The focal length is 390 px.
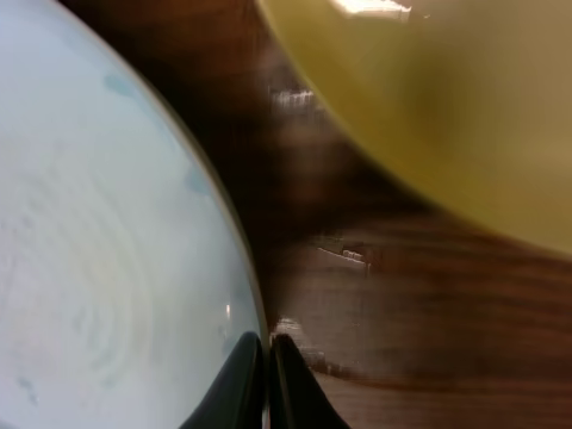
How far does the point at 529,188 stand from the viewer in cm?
10.2

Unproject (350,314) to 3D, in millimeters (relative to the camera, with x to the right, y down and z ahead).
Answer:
(21, 32, 125)

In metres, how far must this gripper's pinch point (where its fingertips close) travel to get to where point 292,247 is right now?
0.036

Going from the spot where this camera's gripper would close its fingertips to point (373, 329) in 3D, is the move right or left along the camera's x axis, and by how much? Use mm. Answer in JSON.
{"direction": "right", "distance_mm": 33}

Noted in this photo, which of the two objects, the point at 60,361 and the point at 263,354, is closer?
the point at 263,354

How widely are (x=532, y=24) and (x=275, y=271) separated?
0.301ft

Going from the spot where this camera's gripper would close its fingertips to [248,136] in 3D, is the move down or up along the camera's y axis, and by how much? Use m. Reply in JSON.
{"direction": "up", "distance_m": 0.057}

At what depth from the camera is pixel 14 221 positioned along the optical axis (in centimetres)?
11.1

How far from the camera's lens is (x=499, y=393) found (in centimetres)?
12.4

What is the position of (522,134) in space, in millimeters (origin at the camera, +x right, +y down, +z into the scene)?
(58, -20, 98)

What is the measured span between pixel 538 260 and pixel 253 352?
0.081 metres

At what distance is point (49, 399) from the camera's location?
0.133 m

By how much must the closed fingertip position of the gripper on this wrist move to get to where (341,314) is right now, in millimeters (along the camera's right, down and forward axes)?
(23, -3, 30)

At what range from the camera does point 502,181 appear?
102 millimetres

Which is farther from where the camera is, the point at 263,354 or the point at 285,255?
the point at 285,255

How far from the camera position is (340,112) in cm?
10.4

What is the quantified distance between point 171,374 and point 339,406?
0.061 m

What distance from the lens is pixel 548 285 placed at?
4.31 inches

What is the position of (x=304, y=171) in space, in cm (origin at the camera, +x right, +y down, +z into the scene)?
(0.5, -1.2, 11.1)

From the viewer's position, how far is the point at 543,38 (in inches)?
3.57

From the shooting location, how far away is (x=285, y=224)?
11.8 cm

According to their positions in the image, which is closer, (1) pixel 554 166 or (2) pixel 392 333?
(1) pixel 554 166

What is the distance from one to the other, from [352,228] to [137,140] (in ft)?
0.211

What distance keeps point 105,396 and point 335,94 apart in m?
0.120
